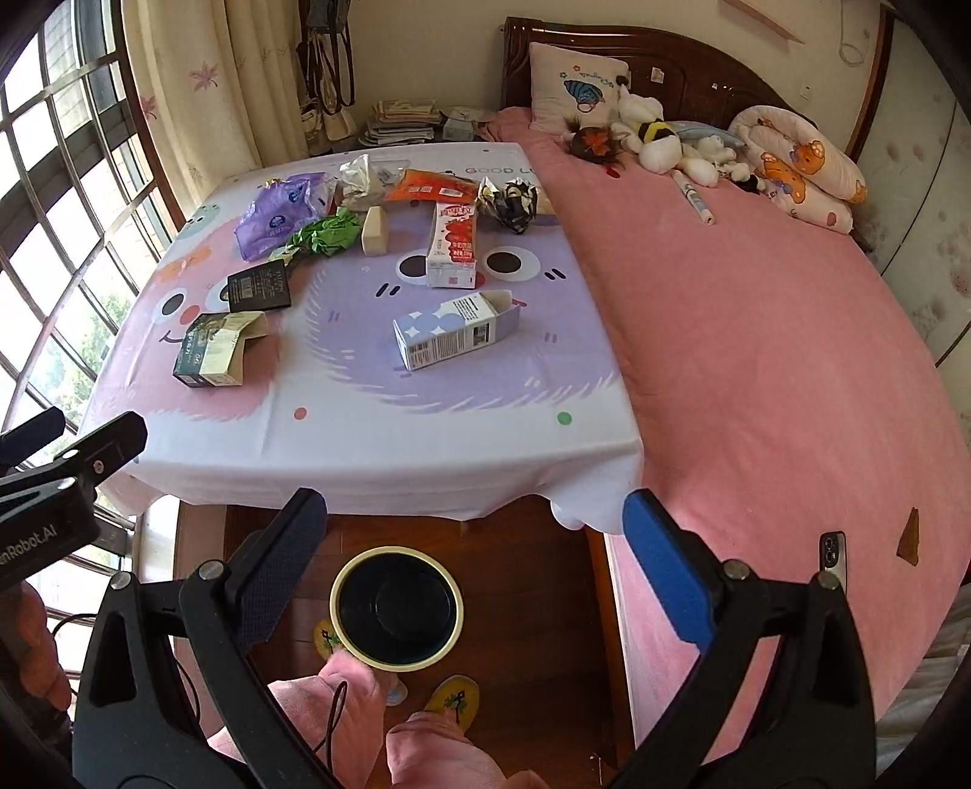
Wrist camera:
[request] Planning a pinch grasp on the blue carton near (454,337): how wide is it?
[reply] 5.2 cm
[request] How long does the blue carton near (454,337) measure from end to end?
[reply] 11.8 cm
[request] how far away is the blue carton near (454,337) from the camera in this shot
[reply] 33.3 cm
